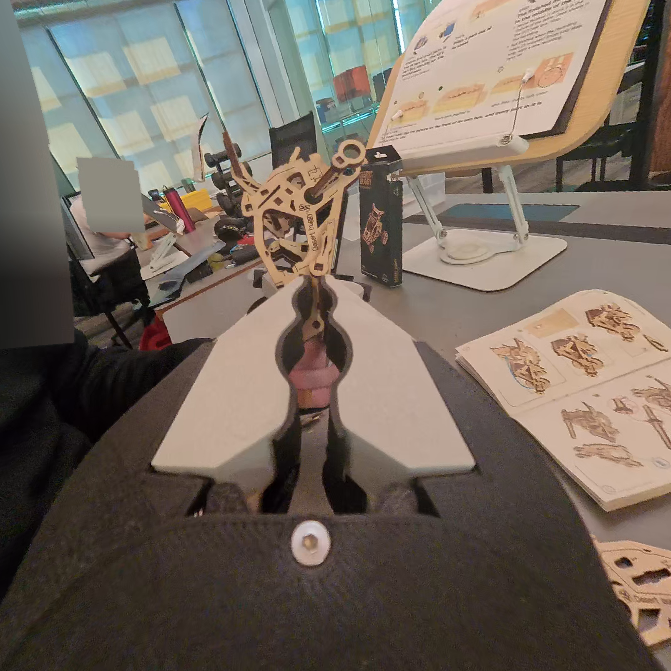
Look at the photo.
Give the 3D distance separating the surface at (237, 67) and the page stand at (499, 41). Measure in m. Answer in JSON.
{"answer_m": 5.62}

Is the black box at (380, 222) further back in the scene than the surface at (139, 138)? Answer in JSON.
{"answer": false}

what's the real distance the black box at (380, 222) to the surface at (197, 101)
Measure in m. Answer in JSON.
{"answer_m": 5.37}

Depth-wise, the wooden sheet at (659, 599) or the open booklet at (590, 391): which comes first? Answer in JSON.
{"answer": "wooden sheet"}

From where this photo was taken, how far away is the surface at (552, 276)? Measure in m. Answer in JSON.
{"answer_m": 0.45}

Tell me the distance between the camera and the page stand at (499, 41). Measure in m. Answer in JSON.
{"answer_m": 0.41}

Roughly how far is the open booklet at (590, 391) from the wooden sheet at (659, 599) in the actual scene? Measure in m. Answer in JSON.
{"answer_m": 0.14}

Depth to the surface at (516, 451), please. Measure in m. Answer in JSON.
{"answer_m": 0.07}

